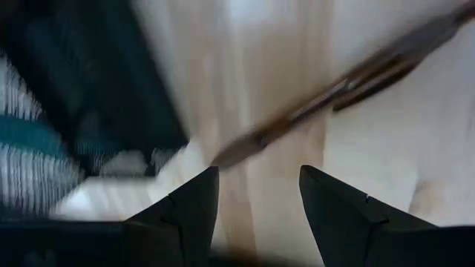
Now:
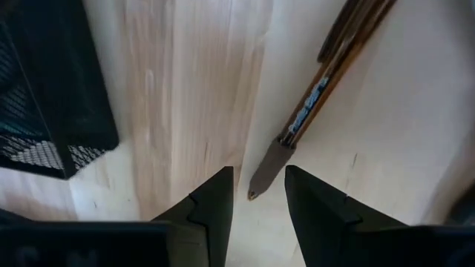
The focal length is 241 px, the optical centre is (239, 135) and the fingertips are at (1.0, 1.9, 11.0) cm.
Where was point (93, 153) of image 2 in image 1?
[166, 154]
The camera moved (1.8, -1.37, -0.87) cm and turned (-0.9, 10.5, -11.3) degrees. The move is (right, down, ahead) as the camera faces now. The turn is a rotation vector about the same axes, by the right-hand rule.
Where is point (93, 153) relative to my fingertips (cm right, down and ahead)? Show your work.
In image 1: (166, 154)
Lens distortion: small
Corrected for the turn = (166, 154) rotated by (0.9, -10.5, 11.3) degrees = (112, 131)
Shift in y = 131 − 153 = -22 px
Pixels from centre = 131 − 135 = -4 px
Depth = (focal length × move down − pixels from centre × move ahead) / shift = (241 × (-1.37) − (-4) × (-0.87)) / (-22) = (-330.17 − 3.48) / (-22) = -333.65 / (-22) = 15.2 cm
Right of the camera = (x − centre x) × depth / focal length = (93 − 239) × 15.2 / 241 = -9.2 cm
Down from the camera = (y − centre y) × depth / focal length = (153 − 135) × 15.2 / 241 = 1.1 cm
From the fingertips = (right, down, depth) − fingertips = (-9.2, 1.1, 15.2) − (1.0, 1.9, 11.0) = (-10.2, -0.8, 4.2) cm
Between the fingers? no
